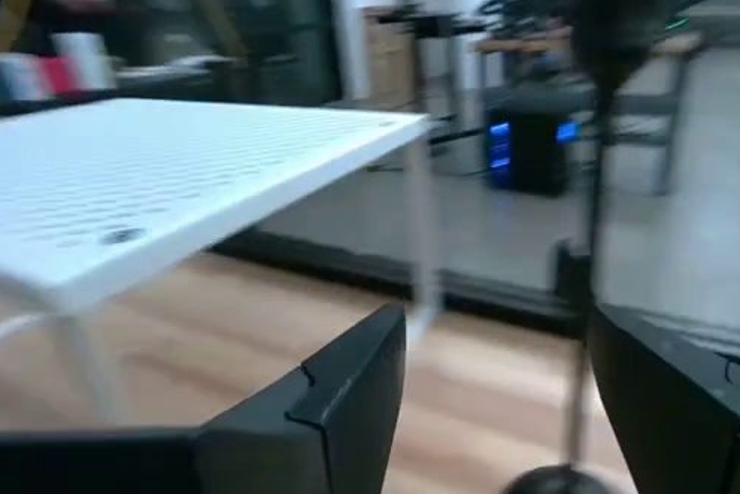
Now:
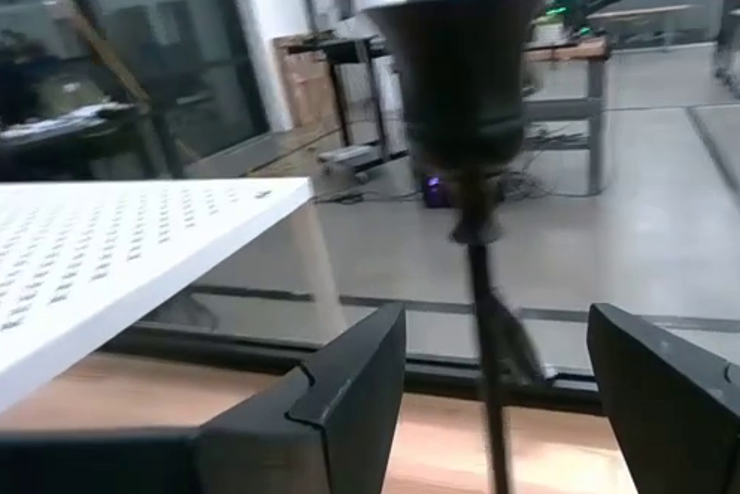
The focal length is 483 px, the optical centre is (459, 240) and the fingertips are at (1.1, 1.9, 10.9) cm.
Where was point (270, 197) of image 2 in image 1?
[392, 126]
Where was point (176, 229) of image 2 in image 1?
[305, 145]
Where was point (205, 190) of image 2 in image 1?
[332, 117]
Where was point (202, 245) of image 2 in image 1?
[329, 159]
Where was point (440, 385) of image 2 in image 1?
[509, 315]
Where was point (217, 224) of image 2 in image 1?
[343, 143]
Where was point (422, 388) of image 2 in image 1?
[493, 313]
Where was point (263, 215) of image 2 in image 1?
[385, 139]
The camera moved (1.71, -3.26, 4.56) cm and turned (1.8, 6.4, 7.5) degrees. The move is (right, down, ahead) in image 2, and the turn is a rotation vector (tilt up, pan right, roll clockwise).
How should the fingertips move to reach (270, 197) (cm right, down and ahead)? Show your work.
In image 1: (392, 126)
Lens distortion: small
Corrected for the turn = (392, 126) rotated by (-1.8, -6.4, -7.5) degrees = (323, 153)
Shift in x = 323 − 270 = 53 px
Pixels from centre = 323 − 459 = -136 px
Depth = (focal length × move right − pixels from centre × move ahead) ÷ shift = (483 × 1.71 − (-136) × 4.56) ÷ 53 = (825.93 − (-620.16)) ÷ 53 = 1446.09 ÷ 53 = 27.3 cm
Right of the camera = (x − centre x) × depth ÷ focal length = (270 − 459) × 27.3 ÷ 483 = -10.7 cm
Down from the camera = (y − centre y) × depth ÷ focal length = (197 − 240) × 27.3 ÷ 483 = -2.4 cm
Offset = (right, down, depth) − fingertips = (-10.7, -2.4, 27.3) − (1.1, 1.9, 10.9) = (-11.8, -4.3, 16.4) cm
Between the fingers? no
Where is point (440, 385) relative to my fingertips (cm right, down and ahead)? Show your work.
In image 1: (509, 315)
Lens distortion: small
Corrected for the turn = (509, 315) rotated by (-1.8, -6.4, -7.5) degrees = (465, 326)
Shift in y = 326 − 385 = -59 px
Pixels from centre = 326 − 240 = 86 px
Depth = (focal length × move down − pixels from centre × move ahead) ÷ shift = (483 × (-3.26) − 86 × 4.56) ÷ (-59) = (-1574.58 − 392.16) ÷ (-59) = -1966.74 ÷ (-59) = 33.3 cm
Right of the camera = (x − centre x) × depth ÷ focal length = (440 − 459) × 33.3 ÷ 483 = -1.3 cm
Down from the camera = (y − centre y) × depth ÷ focal length = (385 − 240) × 33.3 ÷ 483 = 10.0 cm
Offset = (right, down, depth) − fingertips = (-1.3, 10.0, 33.3) − (1.1, 1.9, 10.9) = (-2.4, 8.1, 22.4) cm
Between the fingers? no
